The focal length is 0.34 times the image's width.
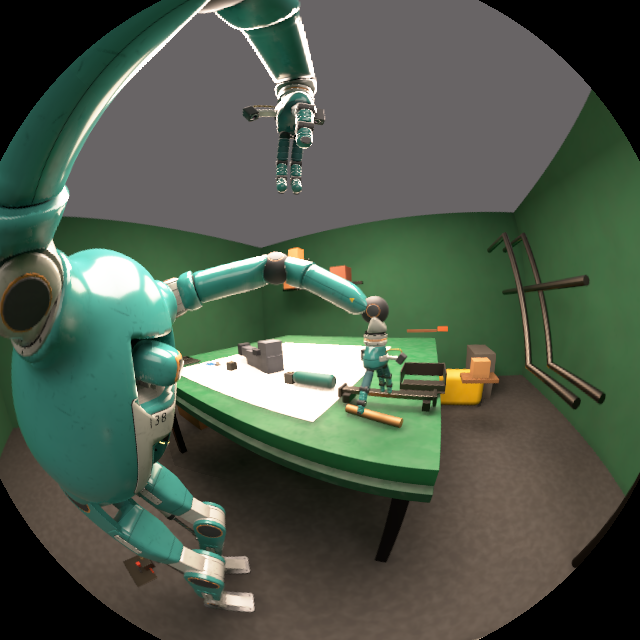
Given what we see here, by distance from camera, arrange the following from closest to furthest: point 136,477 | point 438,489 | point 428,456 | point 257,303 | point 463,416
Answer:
point 136,477, point 428,456, point 438,489, point 463,416, point 257,303

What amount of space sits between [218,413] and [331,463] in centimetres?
43.2

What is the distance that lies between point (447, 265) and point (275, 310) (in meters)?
3.149

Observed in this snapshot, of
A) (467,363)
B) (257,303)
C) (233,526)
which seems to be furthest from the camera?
(257,303)

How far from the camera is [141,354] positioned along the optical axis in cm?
25.6

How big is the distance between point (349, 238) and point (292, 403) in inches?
123.04

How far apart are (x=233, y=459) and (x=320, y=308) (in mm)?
2772

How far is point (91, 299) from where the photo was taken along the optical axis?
6.09 inches

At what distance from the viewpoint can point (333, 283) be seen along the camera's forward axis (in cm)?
53.0

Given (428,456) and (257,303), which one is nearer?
(428,456)

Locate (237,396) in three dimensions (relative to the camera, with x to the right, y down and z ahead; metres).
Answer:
(-0.315, 0.292, 0.746)

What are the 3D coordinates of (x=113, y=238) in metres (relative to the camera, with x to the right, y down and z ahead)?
(-2.664, -1.052, 1.714)

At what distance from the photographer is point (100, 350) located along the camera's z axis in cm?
16.6

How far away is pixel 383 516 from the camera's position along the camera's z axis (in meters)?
0.744

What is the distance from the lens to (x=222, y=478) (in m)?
1.041

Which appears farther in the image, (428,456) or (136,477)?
(428,456)

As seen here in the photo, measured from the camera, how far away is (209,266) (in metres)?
3.183

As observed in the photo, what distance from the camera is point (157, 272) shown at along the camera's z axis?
2.376 meters

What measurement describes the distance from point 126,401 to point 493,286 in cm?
345.9

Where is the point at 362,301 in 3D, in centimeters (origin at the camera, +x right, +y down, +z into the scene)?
(10.1, -4.4, 50.5)

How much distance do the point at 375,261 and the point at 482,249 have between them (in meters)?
1.665

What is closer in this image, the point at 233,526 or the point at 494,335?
the point at 233,526

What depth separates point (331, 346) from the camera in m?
1.739
